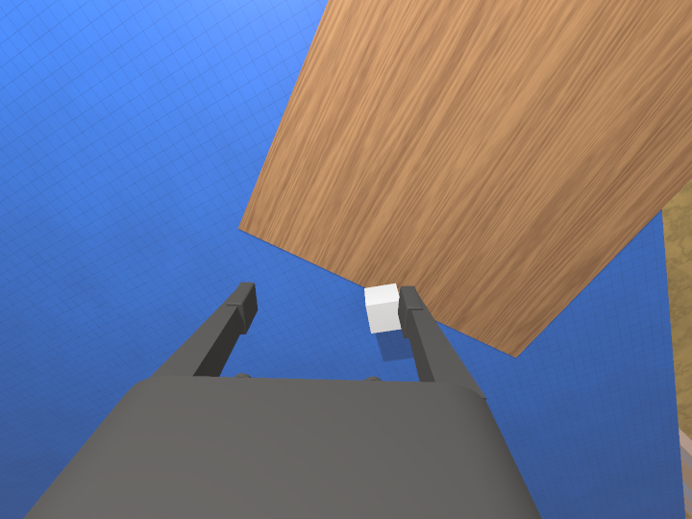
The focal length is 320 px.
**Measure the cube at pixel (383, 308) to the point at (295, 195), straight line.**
around 11.8 centimetres

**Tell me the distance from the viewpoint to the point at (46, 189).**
around 25.9 centimetres

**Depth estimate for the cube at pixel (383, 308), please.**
around 26.7 centimetres

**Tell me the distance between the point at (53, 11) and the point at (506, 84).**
around 30.9 centimetres

